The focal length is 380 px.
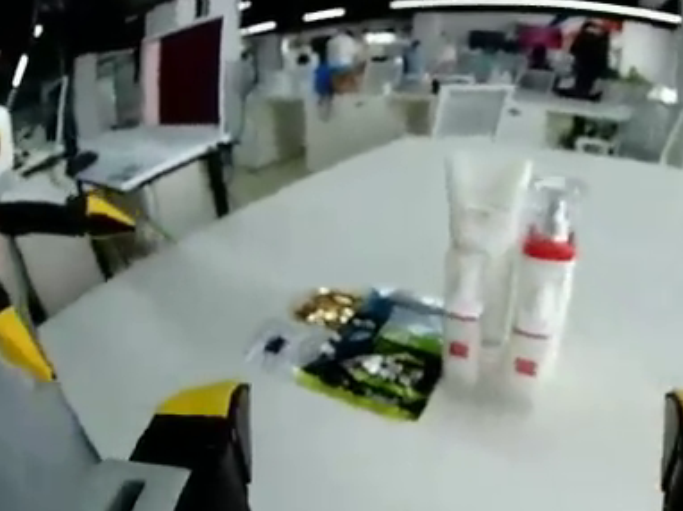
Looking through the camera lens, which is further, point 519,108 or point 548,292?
point 519,108

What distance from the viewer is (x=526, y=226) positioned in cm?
23.5

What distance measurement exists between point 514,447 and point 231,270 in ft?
1.342

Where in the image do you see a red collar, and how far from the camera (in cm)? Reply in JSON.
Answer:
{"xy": [549, 249], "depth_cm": 22.1}

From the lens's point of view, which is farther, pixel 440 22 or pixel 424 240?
pixel 440 22

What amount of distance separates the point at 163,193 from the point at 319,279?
5.739 feet

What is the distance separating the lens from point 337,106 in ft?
9.062

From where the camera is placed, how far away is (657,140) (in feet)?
4.835

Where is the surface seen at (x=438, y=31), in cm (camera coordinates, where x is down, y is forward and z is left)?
(-259.4, 373.1, -100.0)

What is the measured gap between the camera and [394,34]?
12.909 feet

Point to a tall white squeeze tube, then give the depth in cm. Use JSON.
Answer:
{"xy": [480, 209], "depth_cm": 24.4}

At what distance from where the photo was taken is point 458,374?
0.892 ft

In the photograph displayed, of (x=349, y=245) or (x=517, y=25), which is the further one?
(x=517, y=25)

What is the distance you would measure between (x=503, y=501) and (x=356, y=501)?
0.310 feet

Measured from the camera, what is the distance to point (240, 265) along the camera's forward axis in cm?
52.8

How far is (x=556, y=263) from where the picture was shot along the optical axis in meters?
0.220

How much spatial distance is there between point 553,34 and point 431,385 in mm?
4348

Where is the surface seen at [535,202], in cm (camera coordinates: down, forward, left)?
(-3.4, 22.4, -12.7)

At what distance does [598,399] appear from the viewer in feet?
0.785
